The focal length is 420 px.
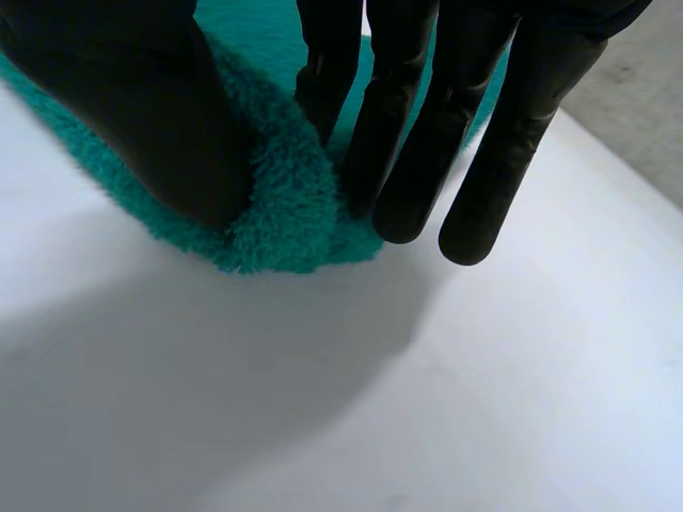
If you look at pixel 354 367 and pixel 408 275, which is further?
pixel 408 275

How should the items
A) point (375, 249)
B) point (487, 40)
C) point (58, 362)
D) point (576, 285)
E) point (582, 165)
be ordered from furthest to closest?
point (582, 165) > point (576, 285) > point (375, 249) > point (487, 40) > point (58, 362)

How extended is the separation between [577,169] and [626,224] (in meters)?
0.07

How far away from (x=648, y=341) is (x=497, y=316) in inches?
4.60

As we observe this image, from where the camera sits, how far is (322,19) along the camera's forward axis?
0.13 m

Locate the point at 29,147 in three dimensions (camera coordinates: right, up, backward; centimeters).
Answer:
(-8.8, 3.0, -11.8)

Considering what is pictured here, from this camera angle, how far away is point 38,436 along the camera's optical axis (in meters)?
0.08

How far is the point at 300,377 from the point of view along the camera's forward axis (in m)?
0.11

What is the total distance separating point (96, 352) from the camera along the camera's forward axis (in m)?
0.09

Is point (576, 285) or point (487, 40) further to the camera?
point (576, 285)

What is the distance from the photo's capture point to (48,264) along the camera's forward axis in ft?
0.33

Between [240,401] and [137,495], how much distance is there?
0.092 ft

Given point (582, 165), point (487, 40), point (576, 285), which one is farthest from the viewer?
point (582, 165)

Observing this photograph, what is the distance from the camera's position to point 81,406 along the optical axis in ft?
0.28

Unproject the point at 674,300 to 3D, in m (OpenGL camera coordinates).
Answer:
(0.233, -0.033, -0.288)

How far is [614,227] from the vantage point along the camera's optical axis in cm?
32.9

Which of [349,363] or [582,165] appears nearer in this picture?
[349,363]

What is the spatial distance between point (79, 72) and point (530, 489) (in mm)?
151

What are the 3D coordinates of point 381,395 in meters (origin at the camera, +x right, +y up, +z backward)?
(0.013, -0.042, -0.123)

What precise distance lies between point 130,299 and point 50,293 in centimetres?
1.7

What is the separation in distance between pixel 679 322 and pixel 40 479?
0.33 meters

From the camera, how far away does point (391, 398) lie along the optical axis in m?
0.12

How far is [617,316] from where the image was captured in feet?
0.75
